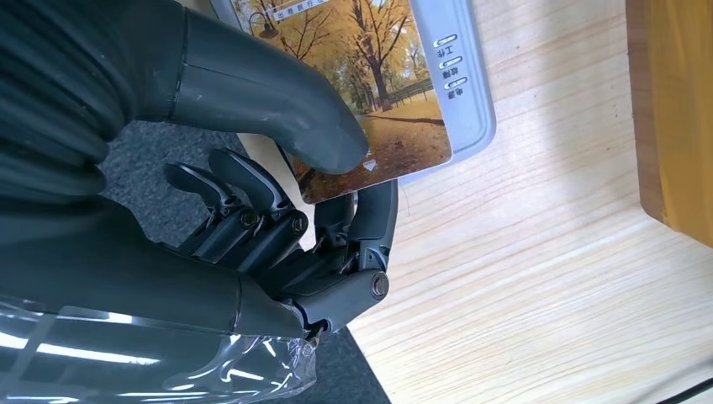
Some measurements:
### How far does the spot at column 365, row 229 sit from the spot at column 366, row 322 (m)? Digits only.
0.147

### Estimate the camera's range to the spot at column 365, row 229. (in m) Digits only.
0.151

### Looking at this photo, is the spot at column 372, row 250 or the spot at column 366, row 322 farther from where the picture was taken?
spot at column 366, row 322

